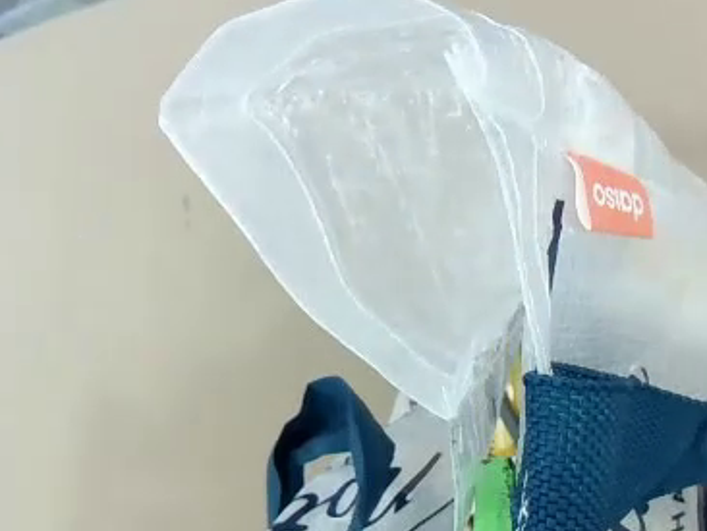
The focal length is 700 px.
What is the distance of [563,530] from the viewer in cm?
9.9

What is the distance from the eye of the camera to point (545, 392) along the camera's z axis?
0.107m

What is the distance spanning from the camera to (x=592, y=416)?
0.342ft

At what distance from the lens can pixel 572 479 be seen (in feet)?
0.333

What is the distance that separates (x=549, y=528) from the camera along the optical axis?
3.91 inches
